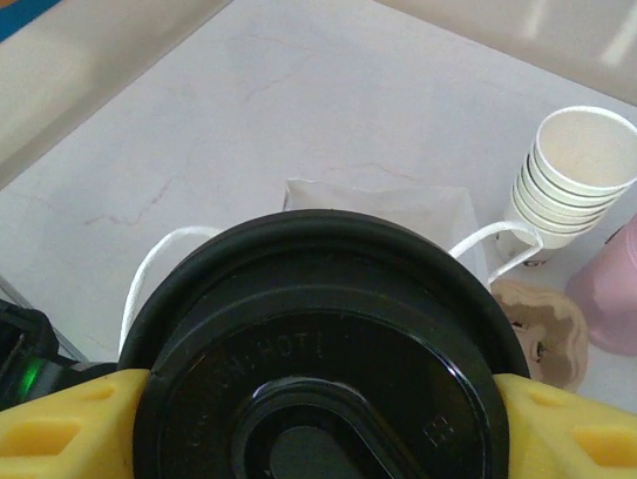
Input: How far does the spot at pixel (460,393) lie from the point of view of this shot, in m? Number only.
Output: 0.078
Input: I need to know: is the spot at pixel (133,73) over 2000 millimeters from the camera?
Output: no
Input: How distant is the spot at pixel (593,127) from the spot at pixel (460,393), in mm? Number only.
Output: 407
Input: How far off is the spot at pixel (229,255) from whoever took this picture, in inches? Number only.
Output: 3.6
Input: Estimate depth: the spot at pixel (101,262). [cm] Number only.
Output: 57.6
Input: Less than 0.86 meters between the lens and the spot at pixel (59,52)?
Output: yes
